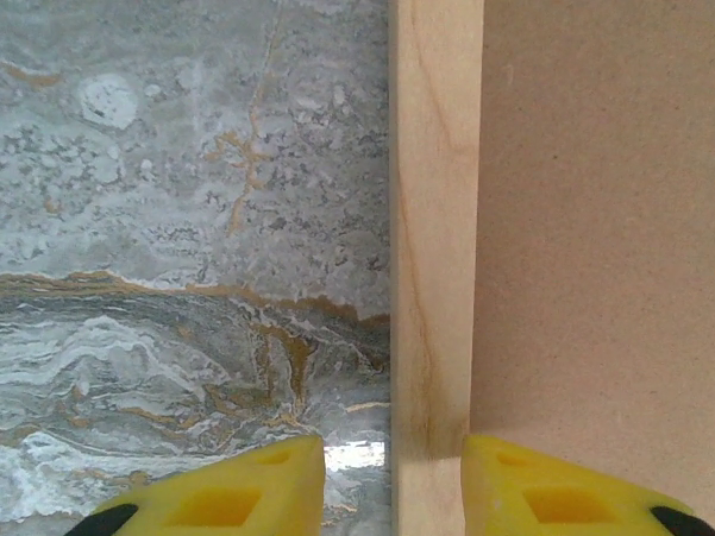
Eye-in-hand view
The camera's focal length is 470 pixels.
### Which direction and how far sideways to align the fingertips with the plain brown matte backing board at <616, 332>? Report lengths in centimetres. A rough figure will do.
From here, 5cm right.

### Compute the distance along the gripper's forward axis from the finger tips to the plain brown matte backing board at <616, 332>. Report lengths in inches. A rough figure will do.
1in in the pointing direction.

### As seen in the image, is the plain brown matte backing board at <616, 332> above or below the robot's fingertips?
The plain brown matte backing board at <616, 332> appears above the robot's fingertips in the image.

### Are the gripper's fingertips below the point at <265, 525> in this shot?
No.

